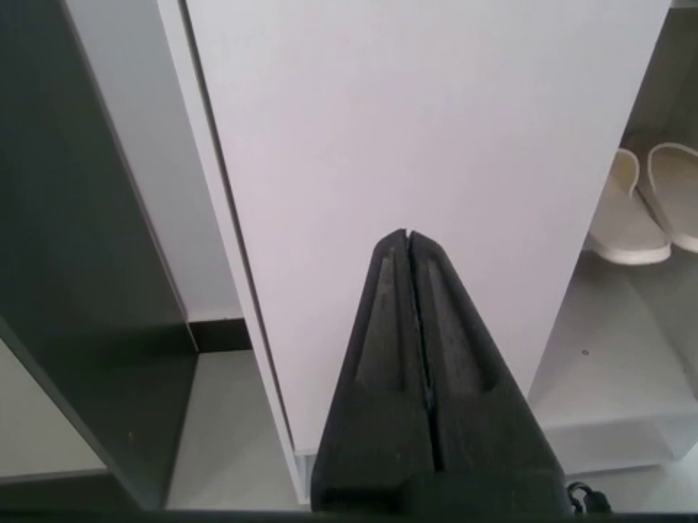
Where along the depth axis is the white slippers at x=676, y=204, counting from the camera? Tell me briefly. The depth of the white slippers at x=676, y=204 is 34.0 cm.
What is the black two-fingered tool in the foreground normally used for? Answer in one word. Gripping
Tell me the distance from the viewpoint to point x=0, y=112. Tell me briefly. The estimated depth of point x=0, y=112 from the camera is 28.3 cm.
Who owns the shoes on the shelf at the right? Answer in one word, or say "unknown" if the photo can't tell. Unknown
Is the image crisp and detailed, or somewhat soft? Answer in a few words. Somewhat soft
